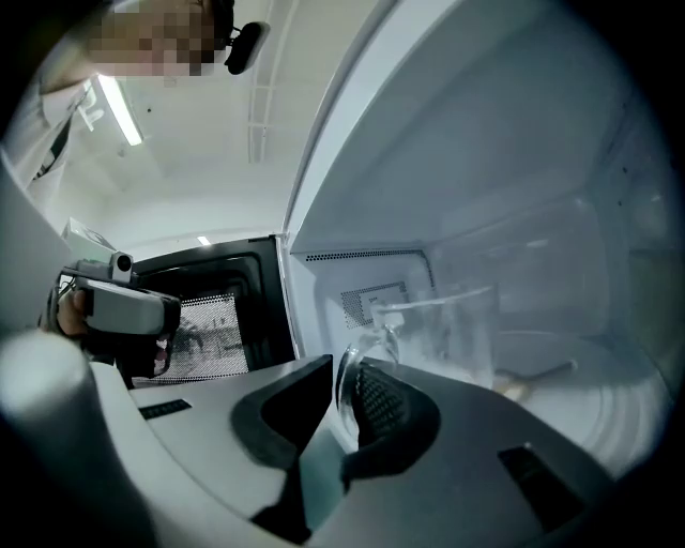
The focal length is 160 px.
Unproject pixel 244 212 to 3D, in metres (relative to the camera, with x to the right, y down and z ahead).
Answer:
(-1.566, -0.962, 2.261)

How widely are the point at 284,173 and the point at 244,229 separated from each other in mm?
1204

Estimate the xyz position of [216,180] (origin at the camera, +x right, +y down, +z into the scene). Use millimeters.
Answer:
(-2072, -1521, 2044)

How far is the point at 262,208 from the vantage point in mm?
2387

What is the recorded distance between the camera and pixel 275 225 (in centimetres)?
248.2

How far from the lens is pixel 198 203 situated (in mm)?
1940

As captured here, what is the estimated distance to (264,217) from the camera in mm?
2404

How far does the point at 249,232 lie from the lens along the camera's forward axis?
2.301 meters

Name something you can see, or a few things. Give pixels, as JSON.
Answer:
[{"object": "clear glass cup", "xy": [443, 332]}]

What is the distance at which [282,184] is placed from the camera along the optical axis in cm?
250.3

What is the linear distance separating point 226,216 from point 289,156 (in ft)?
4.905

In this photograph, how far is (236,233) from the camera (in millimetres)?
2202

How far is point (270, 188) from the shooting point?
2.424 m
